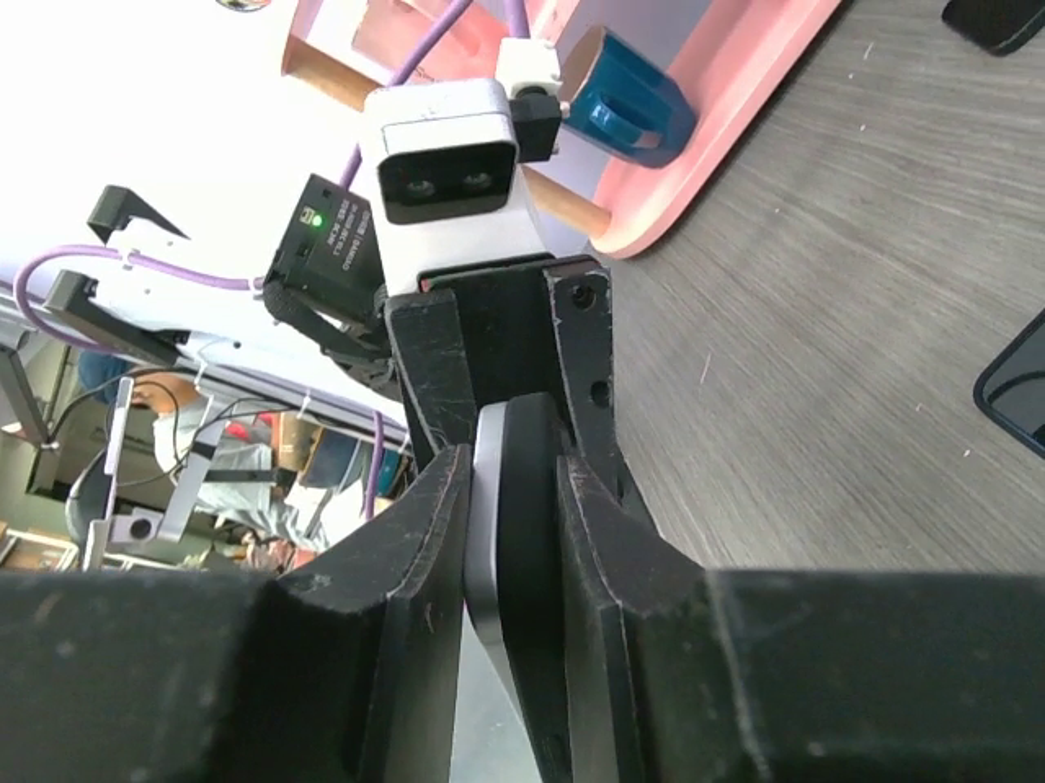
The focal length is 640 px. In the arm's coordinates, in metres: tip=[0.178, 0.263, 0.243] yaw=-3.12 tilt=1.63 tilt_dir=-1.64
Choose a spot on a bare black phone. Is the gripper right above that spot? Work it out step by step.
Bare black phone: pixel (1000, 25)
Where the gripper would land: (512, 467)
Error right in the image ≈ 0.157 m
Error up in the image ≈ 0.288 m
Image right, in the arm's axes = (cos(yaw), sin(yaw)) = (cos(-3.12), sin(-3.12)) = (-1.000, -0.022)
Image up, in the arm's axes = (-sin(yaw), cos(yaw)) = (0.022, -1.000)
Move = error right × image right + error up × image up = 0.157 × (-1.000, -0.022) + 0.288 × (0.022, -1.000) = (-0.151, -0.291) m
New position = tip + move = (0.178, 0.263) + (-0.151, -0.291) = (0.027, -0.028) m
Length of the move = √((-0.151)² + (-0.291)²) = 0.328 m
Lined up (within 0.02 m)? 0.328 ≥ 0.02, so no
